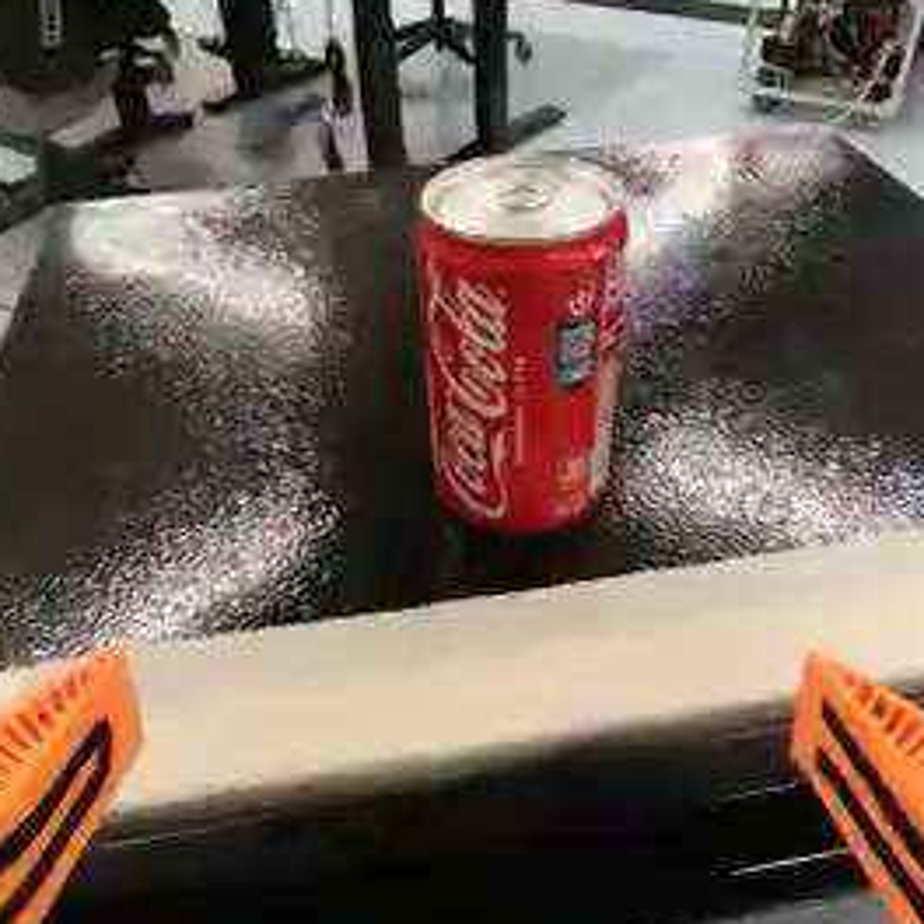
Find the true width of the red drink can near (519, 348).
The red drink can near (519, 348): about 2.2 inches.
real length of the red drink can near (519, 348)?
About 4.5 inches.
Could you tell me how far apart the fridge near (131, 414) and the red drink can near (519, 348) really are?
Roughly 7.3 inches in a straight line.
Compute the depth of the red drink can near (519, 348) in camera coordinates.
The camera is 8.8 inches from the red drink can near (519, 348).
